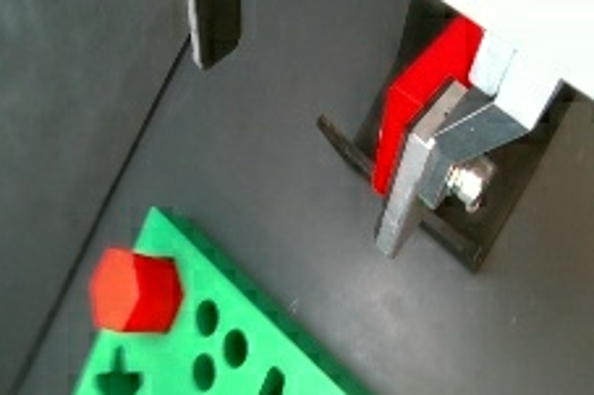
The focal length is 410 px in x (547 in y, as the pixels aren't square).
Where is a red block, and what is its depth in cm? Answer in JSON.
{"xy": [129, 291], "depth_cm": 30.0}
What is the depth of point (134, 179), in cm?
45.1
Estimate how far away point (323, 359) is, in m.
0.305
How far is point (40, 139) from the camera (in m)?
0.427
